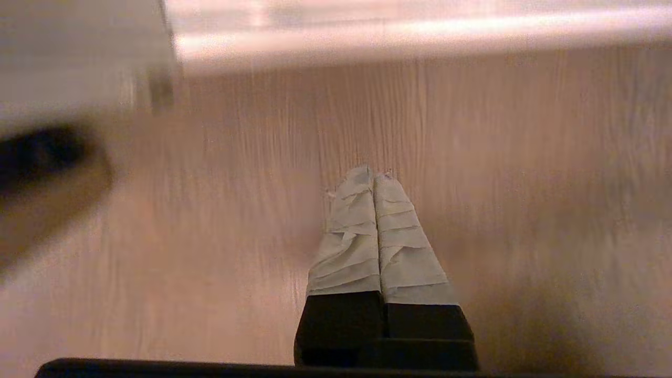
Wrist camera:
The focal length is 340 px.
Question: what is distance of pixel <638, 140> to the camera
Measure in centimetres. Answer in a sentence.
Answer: In camera coordinates, pixel <638, 140> has a depth of 44.8 centimetres.

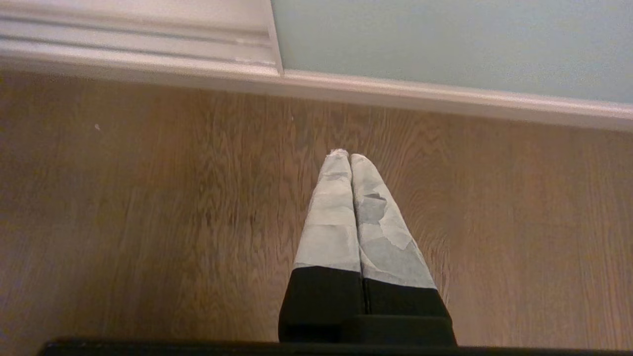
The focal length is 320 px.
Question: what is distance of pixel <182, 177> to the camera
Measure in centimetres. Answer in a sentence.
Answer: In camera coordinates, pixel <182, 177> has a depth of 63.0 centimetres.

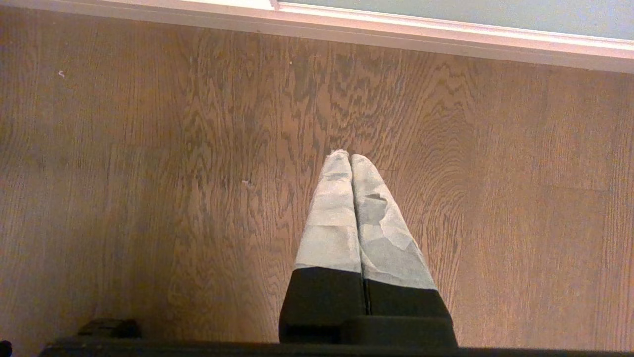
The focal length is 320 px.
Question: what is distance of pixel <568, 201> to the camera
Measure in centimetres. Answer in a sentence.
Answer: In camera coordinates, pixel <568, 201> has a depth of 57.9 centimetres.

